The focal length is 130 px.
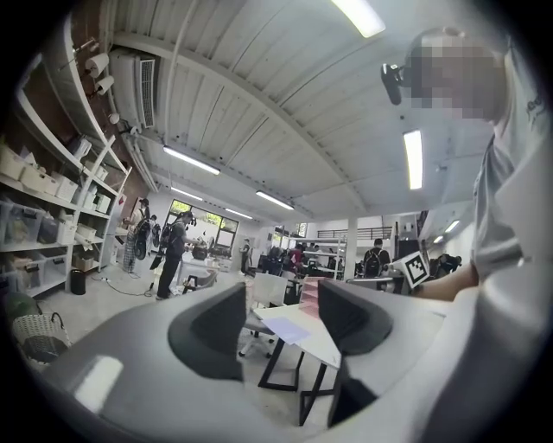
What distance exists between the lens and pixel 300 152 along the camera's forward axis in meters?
2.10

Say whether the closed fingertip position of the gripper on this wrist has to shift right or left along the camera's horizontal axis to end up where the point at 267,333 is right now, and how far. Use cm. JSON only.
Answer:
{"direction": "left", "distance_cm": 12.1}

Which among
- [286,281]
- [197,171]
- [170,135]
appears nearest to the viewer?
[286,281]

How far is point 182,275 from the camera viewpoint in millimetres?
1615

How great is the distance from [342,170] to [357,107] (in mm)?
1260

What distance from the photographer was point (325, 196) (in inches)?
133.02

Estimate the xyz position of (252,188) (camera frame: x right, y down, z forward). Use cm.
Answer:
(-67.0, -78.8, 325.5)

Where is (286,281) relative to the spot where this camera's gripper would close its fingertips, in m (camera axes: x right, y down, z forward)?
(0.092, 0.781, 1.517)

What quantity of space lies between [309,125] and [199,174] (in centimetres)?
326.5

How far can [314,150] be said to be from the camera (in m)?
1.72

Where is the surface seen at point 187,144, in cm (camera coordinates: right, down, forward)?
(-191.6, -156.0, 220.0)

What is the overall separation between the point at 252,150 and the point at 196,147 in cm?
126.4

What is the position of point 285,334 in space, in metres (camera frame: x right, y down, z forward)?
(0.036, 0.619, 0.562)

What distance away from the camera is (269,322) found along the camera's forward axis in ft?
2.20

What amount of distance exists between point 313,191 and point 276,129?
6.297ft

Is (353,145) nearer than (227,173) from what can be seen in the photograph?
Yes

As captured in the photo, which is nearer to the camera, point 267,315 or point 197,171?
point 267,315

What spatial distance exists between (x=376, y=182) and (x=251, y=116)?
2.63m

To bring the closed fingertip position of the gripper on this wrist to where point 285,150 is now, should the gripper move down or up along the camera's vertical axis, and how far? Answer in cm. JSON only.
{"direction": "up", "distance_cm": 124.3}

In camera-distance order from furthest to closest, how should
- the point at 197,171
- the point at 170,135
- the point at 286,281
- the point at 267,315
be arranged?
1. the point at 197,171
2. the point at 170,135
3. the point at 286,281
4. the point at 267,315

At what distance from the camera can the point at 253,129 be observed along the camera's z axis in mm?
1770

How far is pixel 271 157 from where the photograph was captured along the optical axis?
2337 millimetres

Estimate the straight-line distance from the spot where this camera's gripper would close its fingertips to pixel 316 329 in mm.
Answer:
873

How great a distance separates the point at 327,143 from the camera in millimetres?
1775

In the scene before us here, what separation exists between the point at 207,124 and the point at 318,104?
172.5 cm

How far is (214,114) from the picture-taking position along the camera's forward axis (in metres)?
1.54

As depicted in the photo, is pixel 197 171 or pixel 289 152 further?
pixel 197 171
